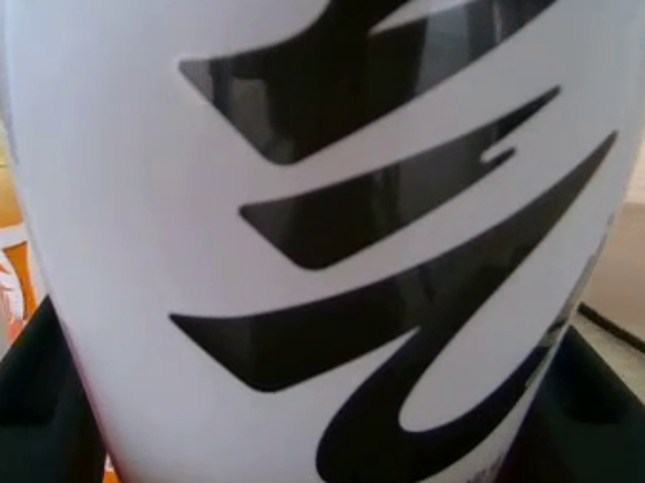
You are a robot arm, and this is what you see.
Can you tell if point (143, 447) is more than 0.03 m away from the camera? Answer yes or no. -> Yes
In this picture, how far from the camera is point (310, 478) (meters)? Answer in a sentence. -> It's 0.071 m away.
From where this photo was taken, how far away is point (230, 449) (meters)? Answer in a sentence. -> Point (230, 449) sits about 0.069 m away.
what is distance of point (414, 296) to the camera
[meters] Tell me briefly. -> Looks like 0.060 m.
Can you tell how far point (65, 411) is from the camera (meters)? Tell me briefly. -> 0.077 m or so.
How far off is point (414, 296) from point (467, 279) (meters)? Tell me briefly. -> Estimated: 0.005 m.
